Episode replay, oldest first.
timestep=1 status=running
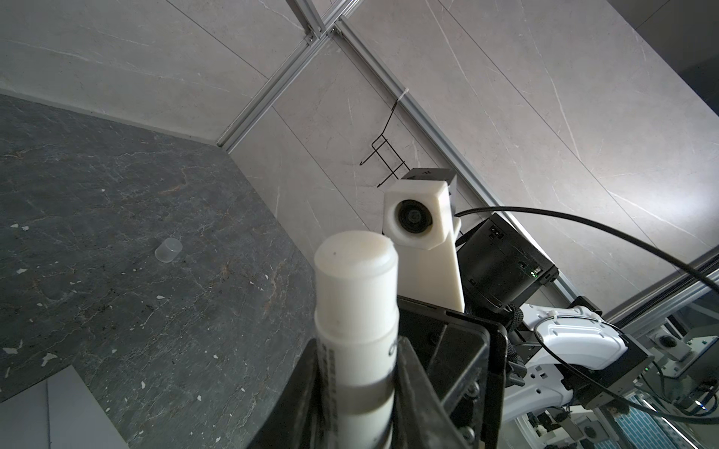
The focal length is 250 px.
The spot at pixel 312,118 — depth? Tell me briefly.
73.8 cm from the camera.
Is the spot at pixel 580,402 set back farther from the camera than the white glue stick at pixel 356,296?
yes
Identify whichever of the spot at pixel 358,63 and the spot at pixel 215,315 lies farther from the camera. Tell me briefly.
Probably the spot at pixel 358,63.
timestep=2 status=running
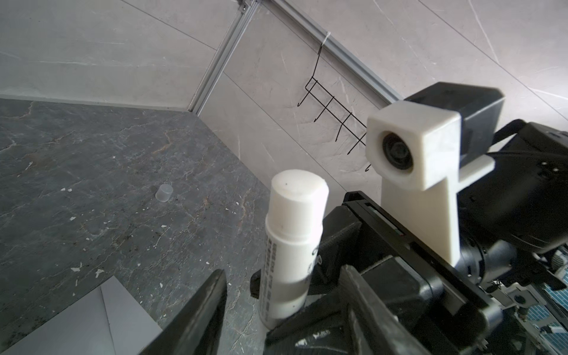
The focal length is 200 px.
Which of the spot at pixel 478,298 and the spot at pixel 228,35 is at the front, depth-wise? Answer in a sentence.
That's the spot at pixel 478,298.
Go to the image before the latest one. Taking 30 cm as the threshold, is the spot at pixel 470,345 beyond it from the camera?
no
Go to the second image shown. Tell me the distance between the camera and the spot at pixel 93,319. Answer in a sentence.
It's roughly 23.7 cm from the lens.
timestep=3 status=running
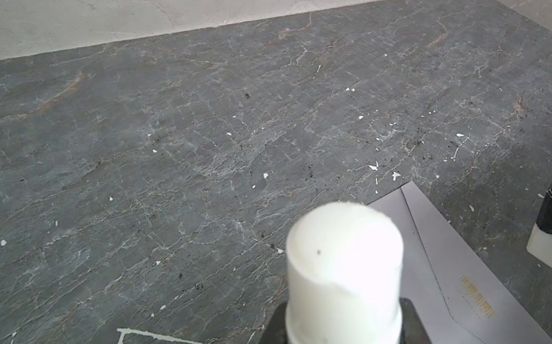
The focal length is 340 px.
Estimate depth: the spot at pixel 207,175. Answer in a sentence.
It's about 35.1 cm away.
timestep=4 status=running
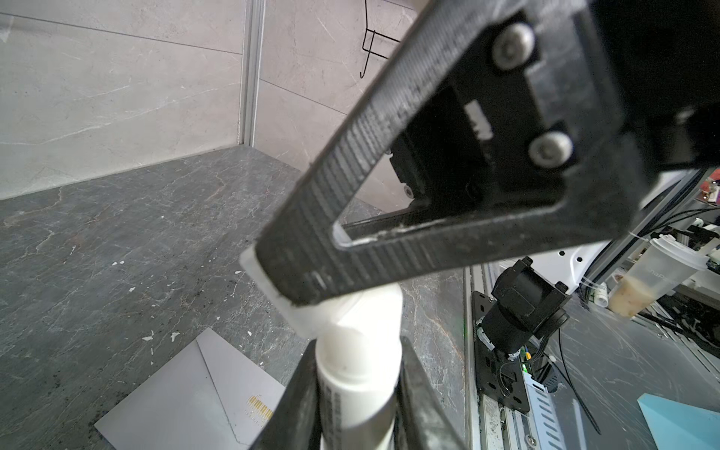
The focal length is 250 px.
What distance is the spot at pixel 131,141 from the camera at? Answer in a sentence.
The camera is 52.4 cm from the spot at pixel 131,141.
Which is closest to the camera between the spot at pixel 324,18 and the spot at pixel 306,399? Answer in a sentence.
That's the spot at pixel 306,399.
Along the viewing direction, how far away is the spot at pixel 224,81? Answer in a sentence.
It's about 67.7 cm away.
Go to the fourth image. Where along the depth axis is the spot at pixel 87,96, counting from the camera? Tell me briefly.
Approximately 43.5 cm.
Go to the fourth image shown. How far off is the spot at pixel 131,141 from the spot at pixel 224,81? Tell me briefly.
27.0 cm
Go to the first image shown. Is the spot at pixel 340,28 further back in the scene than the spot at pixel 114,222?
yes
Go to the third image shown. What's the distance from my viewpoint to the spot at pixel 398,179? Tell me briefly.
Approximately 33.6 cm.
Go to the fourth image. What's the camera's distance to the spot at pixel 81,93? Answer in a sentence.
Its depth is about 42.6 cm.
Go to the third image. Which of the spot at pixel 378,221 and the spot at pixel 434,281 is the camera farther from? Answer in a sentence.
That would be the spot at pixel 434,281.
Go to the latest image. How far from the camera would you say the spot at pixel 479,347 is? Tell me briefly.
Roughly 40.0 cm from the viewpoint.
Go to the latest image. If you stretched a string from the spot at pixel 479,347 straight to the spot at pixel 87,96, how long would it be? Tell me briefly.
~76.9 cm
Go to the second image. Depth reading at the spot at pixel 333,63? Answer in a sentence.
That's 63.4 cm.
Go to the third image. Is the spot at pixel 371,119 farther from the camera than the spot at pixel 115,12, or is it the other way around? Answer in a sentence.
The spot at pixel 115,12 is farther.
